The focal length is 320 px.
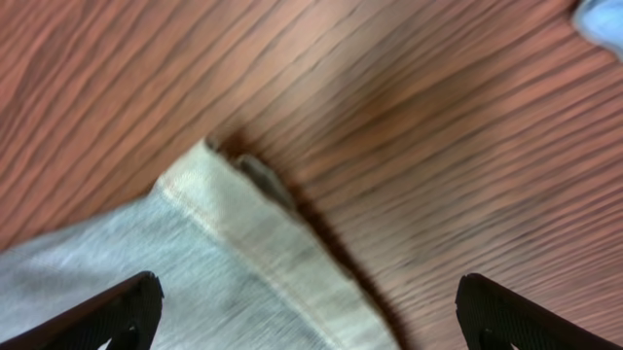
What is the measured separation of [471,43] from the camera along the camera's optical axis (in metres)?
0.128

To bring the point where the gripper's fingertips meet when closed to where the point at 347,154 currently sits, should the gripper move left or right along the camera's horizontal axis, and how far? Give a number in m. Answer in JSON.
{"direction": "right", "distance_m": 0.018}

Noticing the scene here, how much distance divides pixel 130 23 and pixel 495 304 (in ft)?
0.589

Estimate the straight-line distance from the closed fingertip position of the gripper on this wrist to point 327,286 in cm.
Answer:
7.8

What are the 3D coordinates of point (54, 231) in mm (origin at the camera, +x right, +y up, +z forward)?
(-158, -36, 194)

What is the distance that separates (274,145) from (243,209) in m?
0.037

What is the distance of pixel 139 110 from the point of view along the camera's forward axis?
0.160m

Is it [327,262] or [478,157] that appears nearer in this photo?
[478,157]

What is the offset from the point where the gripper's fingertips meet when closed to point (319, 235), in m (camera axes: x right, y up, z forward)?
(0.006, 0.002, 0.071)

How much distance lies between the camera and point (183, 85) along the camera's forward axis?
15.2cm

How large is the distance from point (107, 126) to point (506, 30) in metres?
0.193

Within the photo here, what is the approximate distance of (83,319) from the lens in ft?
0.210

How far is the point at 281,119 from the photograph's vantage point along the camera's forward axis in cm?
15.0

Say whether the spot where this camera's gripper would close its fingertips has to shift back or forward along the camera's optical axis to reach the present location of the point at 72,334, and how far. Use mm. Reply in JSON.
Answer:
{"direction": "back", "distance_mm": 34}

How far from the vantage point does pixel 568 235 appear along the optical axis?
0.146 metres

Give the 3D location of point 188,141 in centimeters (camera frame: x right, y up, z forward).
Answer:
(-6.1, 1.6, 16.1)

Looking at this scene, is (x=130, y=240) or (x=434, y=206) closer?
(x=434, y=206)

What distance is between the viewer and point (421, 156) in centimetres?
14.5

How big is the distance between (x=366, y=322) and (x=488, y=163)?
103 mm

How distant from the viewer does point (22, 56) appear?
16.1 centimetres

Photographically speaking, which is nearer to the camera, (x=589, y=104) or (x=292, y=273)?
(x=589, y=104)

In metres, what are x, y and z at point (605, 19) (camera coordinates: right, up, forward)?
(0.110, 0.057, 0.116)

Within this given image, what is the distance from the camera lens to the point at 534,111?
0.433 ft

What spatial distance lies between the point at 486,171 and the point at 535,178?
21 mm

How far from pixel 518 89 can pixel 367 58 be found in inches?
2.52
